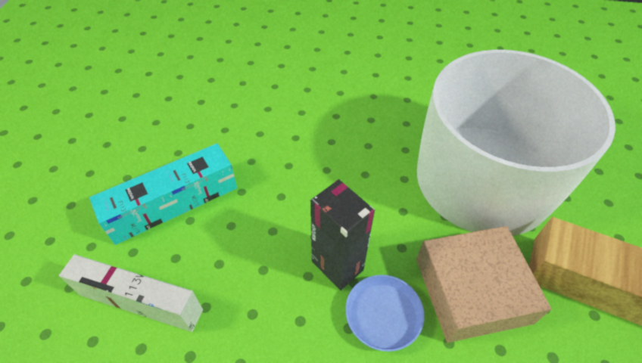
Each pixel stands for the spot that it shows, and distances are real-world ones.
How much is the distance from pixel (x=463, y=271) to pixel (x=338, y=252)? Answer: 0.098m
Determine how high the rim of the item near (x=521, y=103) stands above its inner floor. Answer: 0.090m
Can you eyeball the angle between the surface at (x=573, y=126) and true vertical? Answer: 2 degrees
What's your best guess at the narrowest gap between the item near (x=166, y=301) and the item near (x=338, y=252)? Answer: 0.094m
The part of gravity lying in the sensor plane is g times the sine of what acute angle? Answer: 37 degrees
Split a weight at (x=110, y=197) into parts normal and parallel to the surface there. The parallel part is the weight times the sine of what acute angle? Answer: 0 degrees
